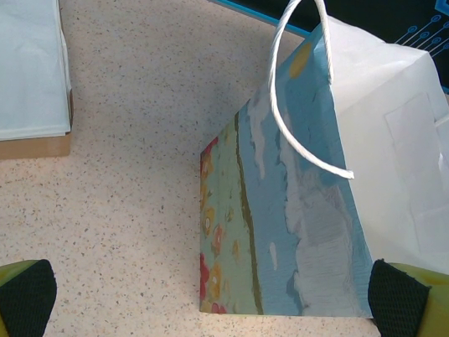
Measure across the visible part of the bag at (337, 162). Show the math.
Real size ≈ 20.5 cm
Endpoints: (337, 21), (337, 315)
Size in pixels = 315 − 21 = 294 px
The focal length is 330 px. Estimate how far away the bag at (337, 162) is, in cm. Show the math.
Depth = focal length × real size / size in pixels = 330 × 20.5 / 294 = 23.0 cm
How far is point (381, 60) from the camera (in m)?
0.28
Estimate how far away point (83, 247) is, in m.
0.36
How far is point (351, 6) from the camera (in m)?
0.65
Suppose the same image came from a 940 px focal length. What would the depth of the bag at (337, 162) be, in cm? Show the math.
Depth = focal length × real size / size in pixels = 940 × 20.5 / 294 = 65.5 cm
